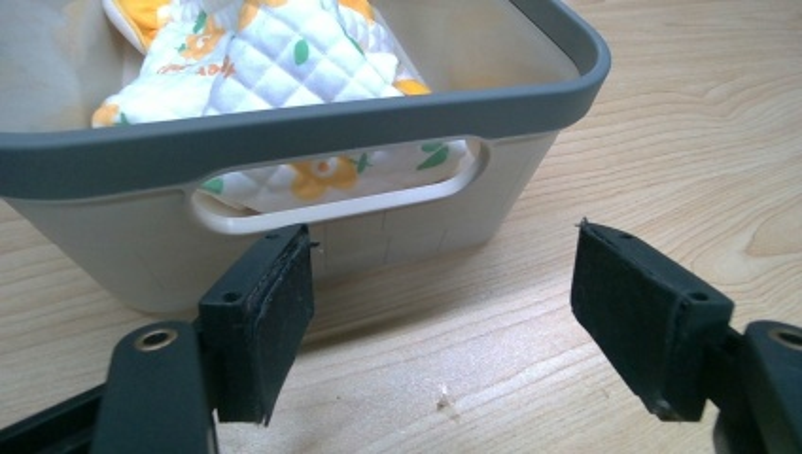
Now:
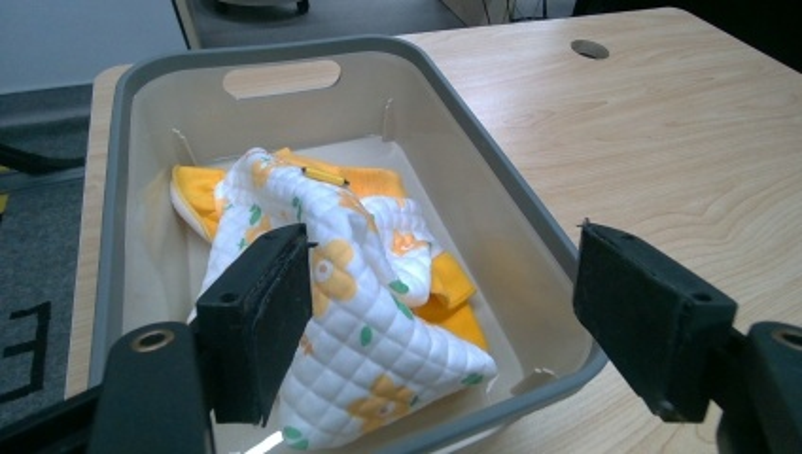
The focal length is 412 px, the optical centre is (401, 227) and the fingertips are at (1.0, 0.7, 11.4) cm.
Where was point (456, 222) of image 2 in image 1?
[430, 56]
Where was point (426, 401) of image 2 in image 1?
[378, 173]
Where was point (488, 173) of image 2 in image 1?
out of view
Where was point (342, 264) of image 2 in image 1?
out of view
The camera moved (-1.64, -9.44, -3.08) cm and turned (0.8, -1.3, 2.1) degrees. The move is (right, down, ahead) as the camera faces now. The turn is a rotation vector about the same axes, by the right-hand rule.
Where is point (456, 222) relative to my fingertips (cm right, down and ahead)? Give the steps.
Same point in image 1: (430, 56)
Lens distortion: small
With the camera's turn undone = (430, 56) rotated by (-0.8, 1.3, -2.1) degrees = (433, 61)
Parallax in y = 61 - 222 = -161 px
Pixels from centre = 61 - 227 = -166 px
Depth = (focal length * move down - pixels from centre * move ahead) / parallax = (412 * (-9.44) - (-166) * (-3.08)) / (-161) = (-3889.28 - 511.28) / (-161) = -4400.56 / (-161) = 27.3 cm
Right of the camera = (x - centre x) * depth / focal length = (456 - 401) * 27.3 / 412 = 3.6 cm
Down from the camera = (y - centre y) * depth / focal length = (222 - 227) * 27.3 / 412 = -0.3 cm
Offset = (right, down, depth) - fingertips = (3.6, -0.3, 27.3) - (1.0, 0.7, 11.4) = (2.6, -1.0, 15.9) cm
Between the fingers? no
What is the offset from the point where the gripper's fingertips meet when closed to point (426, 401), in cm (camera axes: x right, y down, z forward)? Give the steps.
Same point in image 1: (378, 173)
Lens distortion: small
With the camera's turn undone = (378, 173) rotated by (-0.8, 1.3, -2.1) degrees = (386, 180)
Parallax in y = 180 - 401 = -221 px
Pixels from centre = 180 - 227 = -47 px
Depth = (focal length * move down - pixels from centre * move ahead) / parallax = (412 * (-9.44) - (-47) * (-3.08)) / (-221) = (-3889.28 - 144.76) / (-221) = -4034.04 / (-221) = 18.3 cm
Right of the camera = (x - centre x) * depth / focal length = (426 - 401) * 18.3 / 412 = 1.1 cm
Down from the camera = (y - centre y) * depth / focal length = (401 - 227) * 18.3 / 412 = 7.7 cm
Offset = (right, down, depth) - fingertips = (1.1, 7.7, 18.3) - (1.0, 0.7, 11.4) = (0.1, 7.0, 6.9) cm
Between the fingers? no
